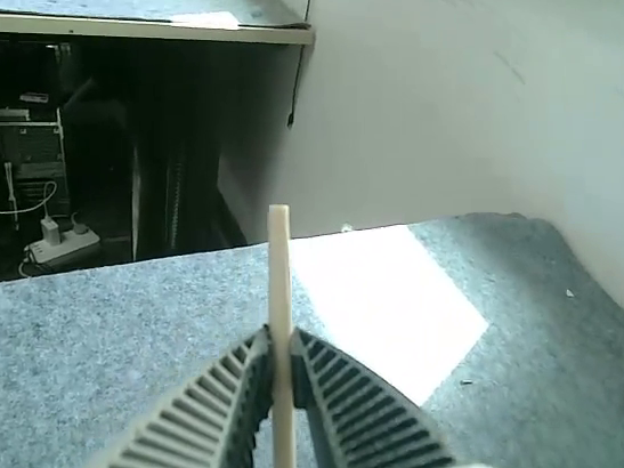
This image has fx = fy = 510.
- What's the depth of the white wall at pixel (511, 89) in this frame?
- Approximately 599 millimetres.
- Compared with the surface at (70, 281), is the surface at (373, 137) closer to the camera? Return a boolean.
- False
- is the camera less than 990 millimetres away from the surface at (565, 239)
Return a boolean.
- True
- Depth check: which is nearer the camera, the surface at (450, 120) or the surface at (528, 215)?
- The surface at (528, 215).
